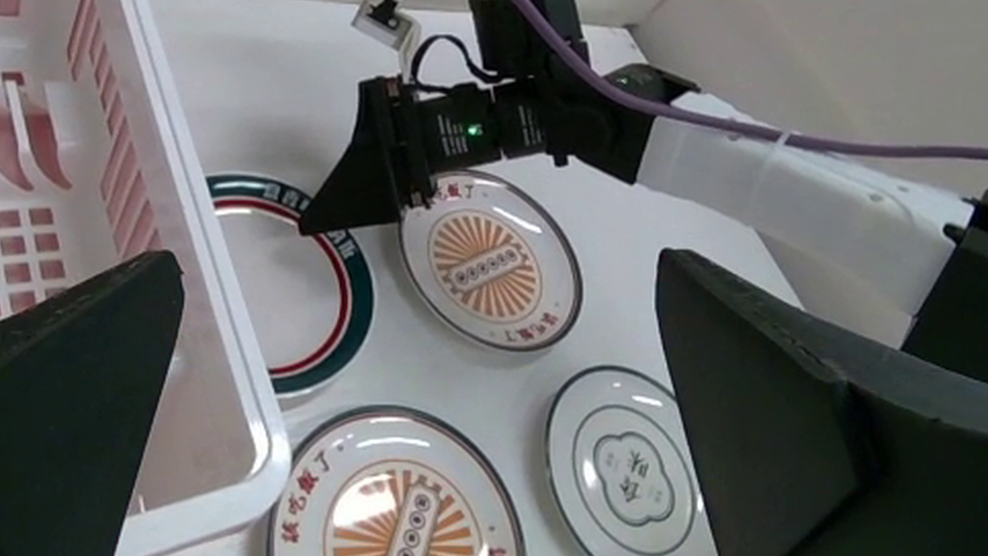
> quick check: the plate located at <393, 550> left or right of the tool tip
Left
